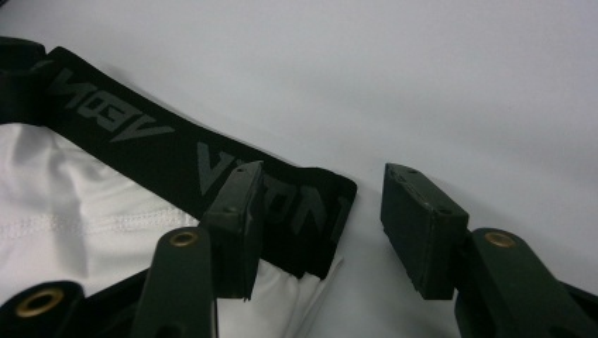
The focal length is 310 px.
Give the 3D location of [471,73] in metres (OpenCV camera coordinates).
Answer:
(0.072, -0.039, 0.126)

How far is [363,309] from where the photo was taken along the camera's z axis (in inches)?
4.00

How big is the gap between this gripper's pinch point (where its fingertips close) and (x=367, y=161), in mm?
22

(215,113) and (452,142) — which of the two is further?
(215,113)

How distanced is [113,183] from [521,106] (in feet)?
0.568

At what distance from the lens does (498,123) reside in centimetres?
11.6

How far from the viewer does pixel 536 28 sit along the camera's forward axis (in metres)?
0.127

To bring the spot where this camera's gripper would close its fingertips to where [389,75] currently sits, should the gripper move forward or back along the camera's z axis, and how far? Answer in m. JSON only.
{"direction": "forward", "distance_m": 0.022}

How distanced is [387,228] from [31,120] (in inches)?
7.27

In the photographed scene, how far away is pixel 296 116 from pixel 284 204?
1.94 inches

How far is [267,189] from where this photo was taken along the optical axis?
0.352 feet

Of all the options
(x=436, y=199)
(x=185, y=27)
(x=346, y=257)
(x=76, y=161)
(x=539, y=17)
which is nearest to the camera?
(x=436, y=199)

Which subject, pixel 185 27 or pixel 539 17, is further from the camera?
pixel 185 27

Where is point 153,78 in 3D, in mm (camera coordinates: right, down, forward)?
(-78, -49, 164)

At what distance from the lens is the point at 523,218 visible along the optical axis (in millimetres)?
102

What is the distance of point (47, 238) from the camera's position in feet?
0.433

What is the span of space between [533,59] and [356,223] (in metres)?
0.098

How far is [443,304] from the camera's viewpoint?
0.319 feet

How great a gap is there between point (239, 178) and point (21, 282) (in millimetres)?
108

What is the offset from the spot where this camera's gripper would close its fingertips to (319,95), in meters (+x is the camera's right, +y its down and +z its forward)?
(0.001, -0.039, 0.025)

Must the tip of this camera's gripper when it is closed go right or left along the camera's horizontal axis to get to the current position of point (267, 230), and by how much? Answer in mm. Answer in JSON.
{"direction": "left", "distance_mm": 19}

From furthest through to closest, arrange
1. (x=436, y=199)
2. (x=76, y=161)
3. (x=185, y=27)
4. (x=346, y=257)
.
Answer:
(x=185, y=27)
(x=76, y=161)
(x=346, y=257)
(x=436, y=199)

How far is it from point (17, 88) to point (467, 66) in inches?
8.05

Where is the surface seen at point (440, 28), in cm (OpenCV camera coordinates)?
(6.4, -6.3, 13.8)

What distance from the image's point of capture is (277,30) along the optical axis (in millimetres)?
159

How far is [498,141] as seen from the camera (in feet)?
0.371
